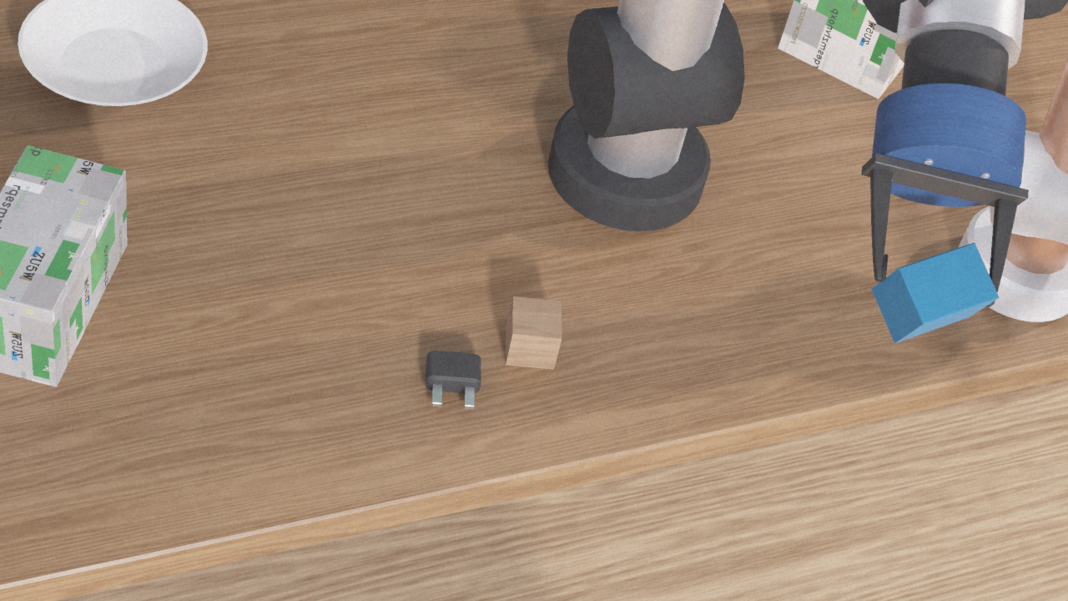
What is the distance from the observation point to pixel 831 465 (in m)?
2.065

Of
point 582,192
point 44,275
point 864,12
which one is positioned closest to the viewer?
point 44,275

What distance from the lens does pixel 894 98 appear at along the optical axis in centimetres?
103.7

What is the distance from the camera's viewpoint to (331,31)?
58.84 inches

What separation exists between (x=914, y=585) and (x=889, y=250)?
2.164ft

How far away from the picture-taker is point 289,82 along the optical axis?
1.447m

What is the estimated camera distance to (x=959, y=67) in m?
1.035

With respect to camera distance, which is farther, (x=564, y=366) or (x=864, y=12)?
(x=864, y=12)

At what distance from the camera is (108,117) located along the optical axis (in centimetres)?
139.2

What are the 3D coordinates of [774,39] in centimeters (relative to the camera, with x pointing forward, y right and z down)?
(157.5, 20.6, -22.3)

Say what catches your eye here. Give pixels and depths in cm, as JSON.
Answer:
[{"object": "plug", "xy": [453, 376], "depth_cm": 125.7}]

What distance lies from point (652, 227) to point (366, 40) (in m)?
0.291

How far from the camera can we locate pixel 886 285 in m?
1.019

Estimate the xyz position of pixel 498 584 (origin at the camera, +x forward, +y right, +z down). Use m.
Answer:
(1.894, -0.036, 0.292)

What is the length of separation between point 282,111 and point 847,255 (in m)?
0.449

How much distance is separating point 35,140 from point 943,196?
0.676 m

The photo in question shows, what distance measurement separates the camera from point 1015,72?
5.238 feet

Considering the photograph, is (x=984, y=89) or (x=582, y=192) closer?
(x=984, y=89)
